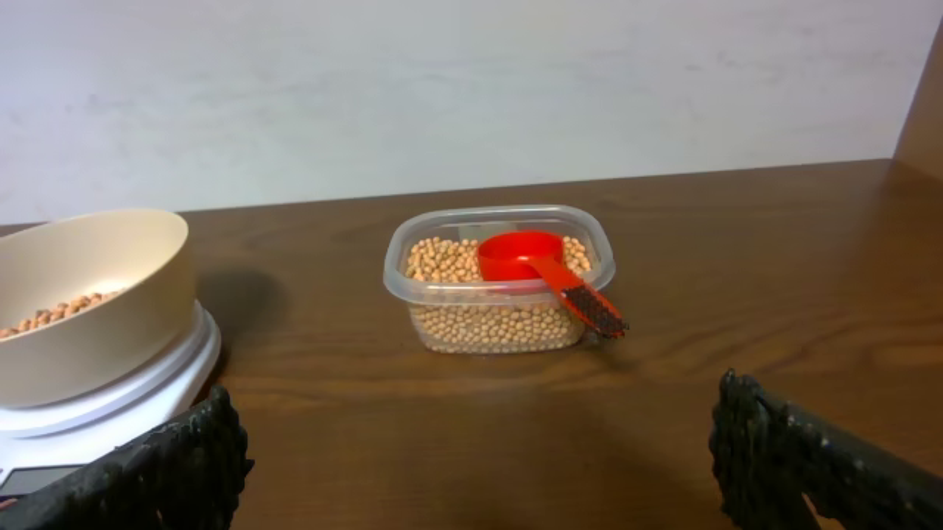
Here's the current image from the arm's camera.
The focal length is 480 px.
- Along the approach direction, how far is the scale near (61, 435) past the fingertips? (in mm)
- 142 mm more.
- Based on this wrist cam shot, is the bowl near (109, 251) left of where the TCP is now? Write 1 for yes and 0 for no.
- 1
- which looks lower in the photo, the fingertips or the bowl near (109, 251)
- The fingertips are lower in the photo.
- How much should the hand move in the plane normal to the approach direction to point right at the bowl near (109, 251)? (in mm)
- Shift 284 mm left and 76 mm down.
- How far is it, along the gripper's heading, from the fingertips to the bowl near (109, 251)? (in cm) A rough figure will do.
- Approximately 27 cm.
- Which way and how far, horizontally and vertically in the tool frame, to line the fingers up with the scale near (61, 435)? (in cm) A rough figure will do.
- Go 24 cm left and 14 cm down.
